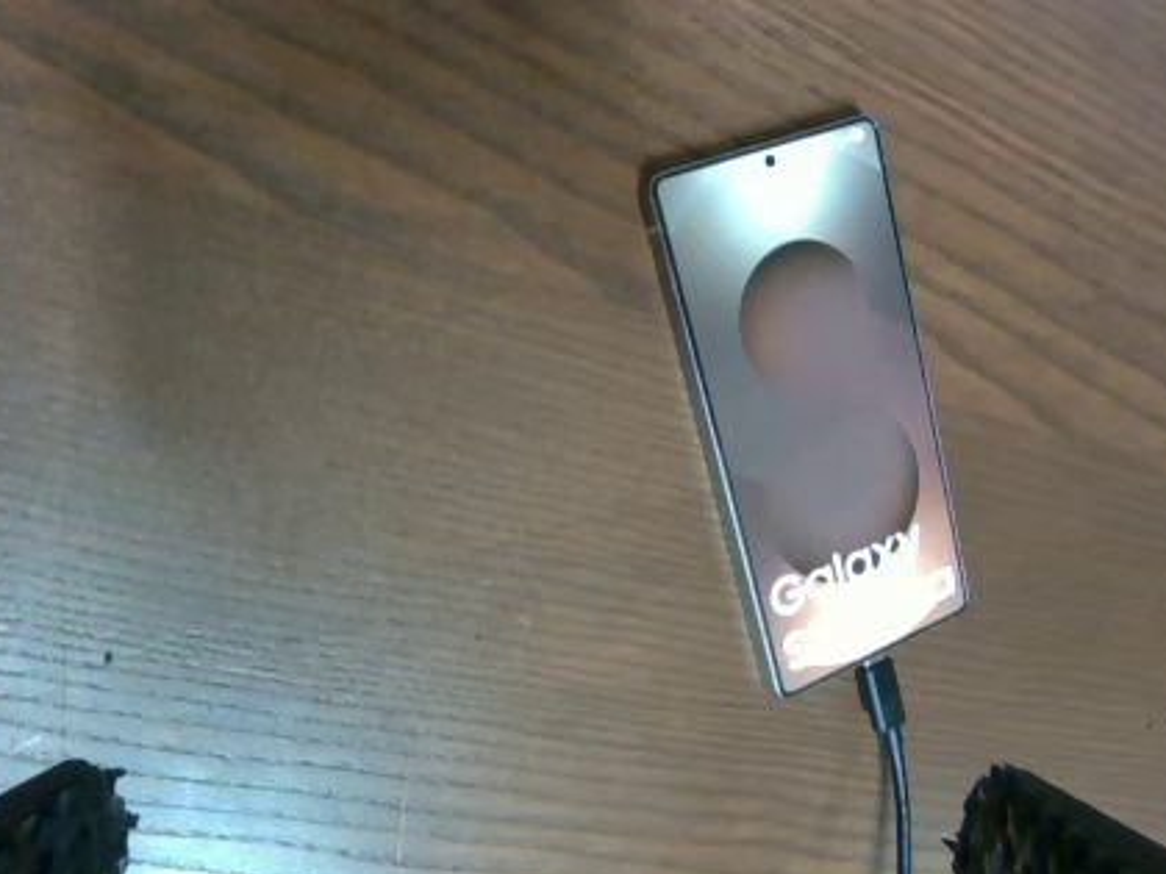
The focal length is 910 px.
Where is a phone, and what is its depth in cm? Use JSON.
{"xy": [773, 212], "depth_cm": 25.4}
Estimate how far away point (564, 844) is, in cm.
26.6
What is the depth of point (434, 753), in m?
0.247
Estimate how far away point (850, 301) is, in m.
0.268
